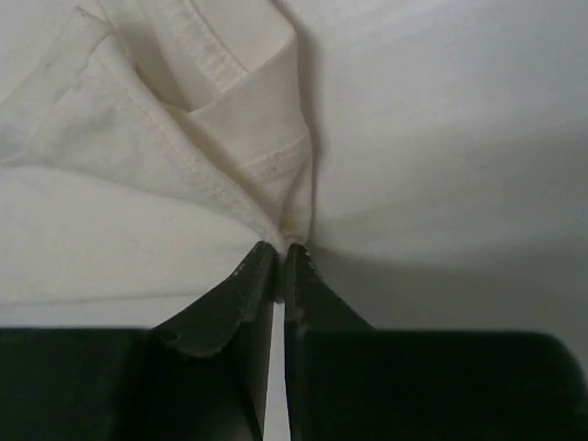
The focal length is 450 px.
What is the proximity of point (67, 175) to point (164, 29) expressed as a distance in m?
0.084

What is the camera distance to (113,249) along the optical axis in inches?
7.82

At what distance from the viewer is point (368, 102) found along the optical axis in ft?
0.423

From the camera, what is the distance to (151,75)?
0.166 meters

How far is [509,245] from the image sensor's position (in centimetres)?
12.2

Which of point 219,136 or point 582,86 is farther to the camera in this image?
point 219,136

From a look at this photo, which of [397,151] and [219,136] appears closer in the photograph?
[397,151]

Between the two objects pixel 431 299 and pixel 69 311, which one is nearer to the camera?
pixel 431 299

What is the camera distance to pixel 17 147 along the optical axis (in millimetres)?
206

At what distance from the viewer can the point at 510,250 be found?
122 millimetres

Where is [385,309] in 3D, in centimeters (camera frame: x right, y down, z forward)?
(2.9, 2.8, 14.5)

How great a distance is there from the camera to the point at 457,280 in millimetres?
131

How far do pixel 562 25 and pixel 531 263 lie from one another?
6.0 centimetres

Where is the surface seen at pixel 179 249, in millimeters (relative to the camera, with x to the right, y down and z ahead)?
(-46, 12, 181)

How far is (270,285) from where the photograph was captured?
0.429 feet

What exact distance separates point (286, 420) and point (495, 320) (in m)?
0.093

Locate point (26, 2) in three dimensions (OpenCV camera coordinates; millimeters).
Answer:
(-111, -91, 184)

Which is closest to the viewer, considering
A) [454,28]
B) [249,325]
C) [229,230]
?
[249,325]

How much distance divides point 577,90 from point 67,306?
23.1 cm

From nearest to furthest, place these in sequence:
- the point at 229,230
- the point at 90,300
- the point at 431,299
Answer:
the point at 431,299, the point at 229,230, the point at 90,300

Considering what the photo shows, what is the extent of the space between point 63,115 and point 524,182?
0.169 meters

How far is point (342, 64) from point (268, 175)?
0.043 m

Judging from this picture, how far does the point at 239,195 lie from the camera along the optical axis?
0.503ft
